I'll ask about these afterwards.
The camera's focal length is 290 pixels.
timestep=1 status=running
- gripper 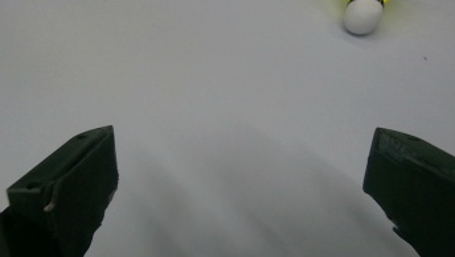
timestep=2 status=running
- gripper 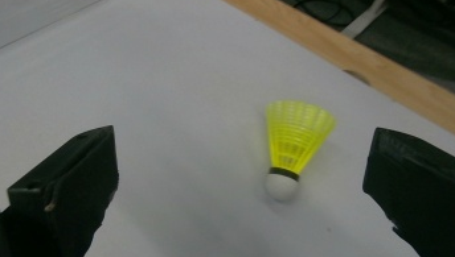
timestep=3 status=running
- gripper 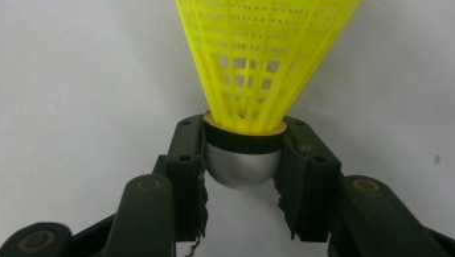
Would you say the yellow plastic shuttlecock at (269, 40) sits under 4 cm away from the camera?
nope
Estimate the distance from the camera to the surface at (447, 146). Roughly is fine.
12 cm
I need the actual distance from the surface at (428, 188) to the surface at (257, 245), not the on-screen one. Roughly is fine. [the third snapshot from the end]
8 cm
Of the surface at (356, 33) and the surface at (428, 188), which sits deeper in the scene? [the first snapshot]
the surface at (356, 33)
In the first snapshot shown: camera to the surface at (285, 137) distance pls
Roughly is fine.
17 cm
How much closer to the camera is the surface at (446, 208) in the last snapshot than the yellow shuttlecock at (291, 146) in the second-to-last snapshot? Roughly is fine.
12 cm
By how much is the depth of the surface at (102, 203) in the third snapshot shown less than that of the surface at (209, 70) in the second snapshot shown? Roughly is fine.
20 cm
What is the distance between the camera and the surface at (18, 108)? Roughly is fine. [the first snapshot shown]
18 cm
